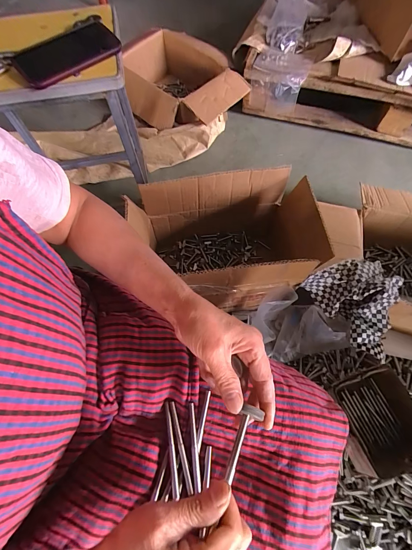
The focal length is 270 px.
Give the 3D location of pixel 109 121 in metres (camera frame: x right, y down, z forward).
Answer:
(-0.372, -0.593, 1.054)

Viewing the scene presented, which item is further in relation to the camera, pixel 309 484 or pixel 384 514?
pixel 384 514

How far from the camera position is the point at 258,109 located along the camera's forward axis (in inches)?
42.39

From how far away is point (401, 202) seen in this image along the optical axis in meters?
0.683

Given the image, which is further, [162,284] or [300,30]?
[300,30]

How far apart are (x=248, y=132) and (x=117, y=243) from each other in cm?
96.9

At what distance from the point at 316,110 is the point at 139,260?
1069mm

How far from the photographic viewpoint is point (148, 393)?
1.065 ft

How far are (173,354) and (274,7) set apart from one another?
1.318 m

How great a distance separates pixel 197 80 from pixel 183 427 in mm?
1276

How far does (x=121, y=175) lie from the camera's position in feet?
3.134

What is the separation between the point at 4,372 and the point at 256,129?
1.162 metres

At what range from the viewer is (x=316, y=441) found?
296 mm

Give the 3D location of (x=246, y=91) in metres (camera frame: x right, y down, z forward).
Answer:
(0.146, -0.657, 0.978)

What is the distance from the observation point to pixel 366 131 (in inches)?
40.30

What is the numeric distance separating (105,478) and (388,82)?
121.8 centimetres

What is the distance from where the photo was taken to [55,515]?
27.9 cm

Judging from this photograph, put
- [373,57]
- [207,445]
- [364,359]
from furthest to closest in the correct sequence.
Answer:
[373,57] > [364,359] > [207,445]

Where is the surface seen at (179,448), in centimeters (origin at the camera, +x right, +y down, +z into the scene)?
(-3.0, 19.8, 31.2)

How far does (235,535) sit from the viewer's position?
205mm

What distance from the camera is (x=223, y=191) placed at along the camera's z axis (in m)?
0.634

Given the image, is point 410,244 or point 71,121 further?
point 71,121

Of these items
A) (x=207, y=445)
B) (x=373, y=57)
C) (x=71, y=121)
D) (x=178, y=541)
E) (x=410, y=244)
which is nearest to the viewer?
(x=178, y=541)
